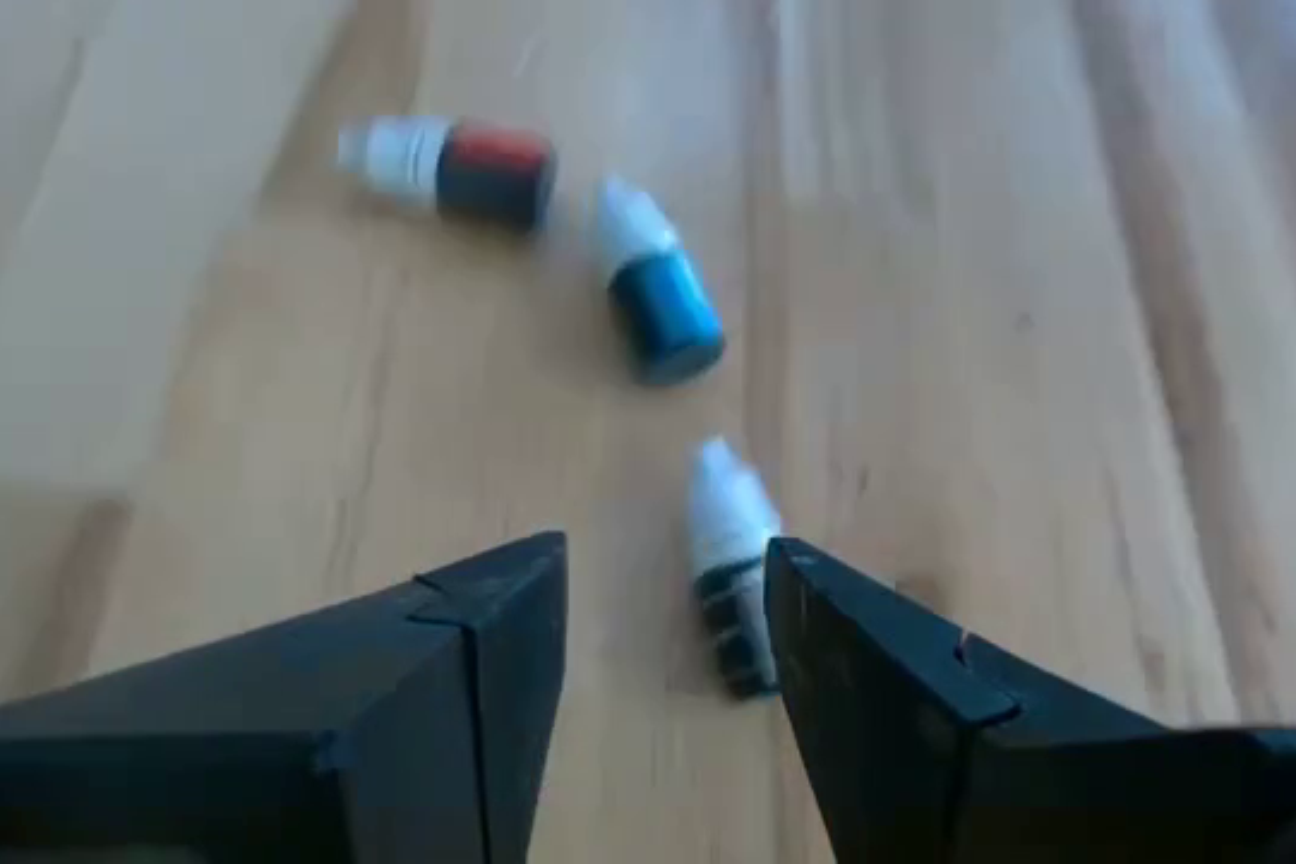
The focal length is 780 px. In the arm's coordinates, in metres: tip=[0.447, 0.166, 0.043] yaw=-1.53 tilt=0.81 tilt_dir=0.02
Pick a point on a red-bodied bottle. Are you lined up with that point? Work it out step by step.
Red-bodied bottle: at (454, 166)
Going straight down, the gripper lands at: (652, 635)
Error right in the image ≈ -0.042 m
Error up in the image ≈ 0.095 m
Image right, in the arm's axes = (cos(yaw), sin(yaw)) = (cos(-1.53), sin(-1.53)) = (0.041, -0.999)
Image up, in the arm's axes = (-sin(yaw), cos(yaw)) = (0.999, 0.041)
Move = error right · image right + error up · image up = -0.042 · (0.041, -0.999) + 0.095 · (0.999, 0.041) = (0.093, 0.046) m
New position = tip + move = (0.447, 0.166) + (0.093, 0.046) = (0.540, 0.212) m
Length of the move = √(0.093² + 0.046²) = 0.104 m
Lined up (within 0.02 m)? 0.104 ≥ 0.02, so no
